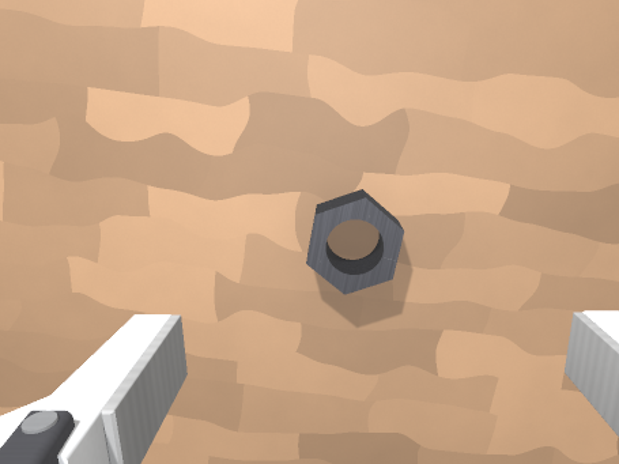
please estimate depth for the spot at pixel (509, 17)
7.4 in.

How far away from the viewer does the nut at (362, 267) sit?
Close to 8.2 in.

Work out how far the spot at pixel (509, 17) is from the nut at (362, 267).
Looks like 4.8 in.

